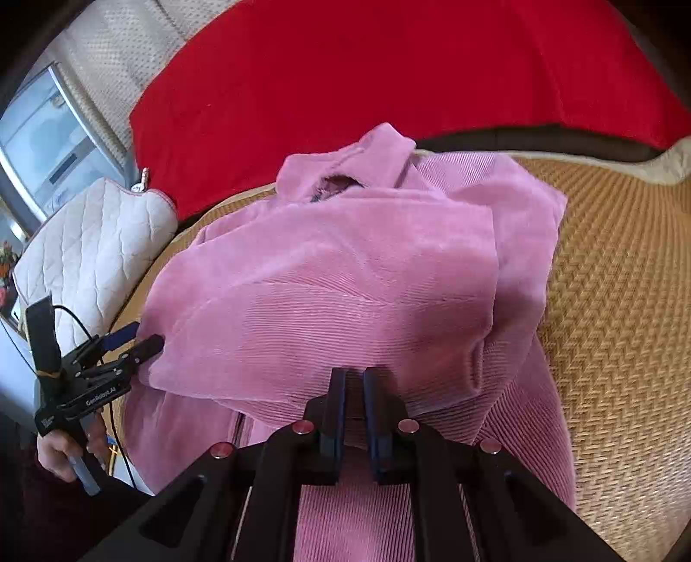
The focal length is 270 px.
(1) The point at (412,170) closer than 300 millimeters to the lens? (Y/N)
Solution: Y
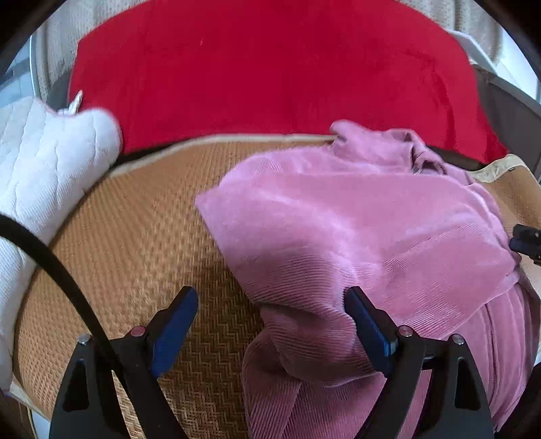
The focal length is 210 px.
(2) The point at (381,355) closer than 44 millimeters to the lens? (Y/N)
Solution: N
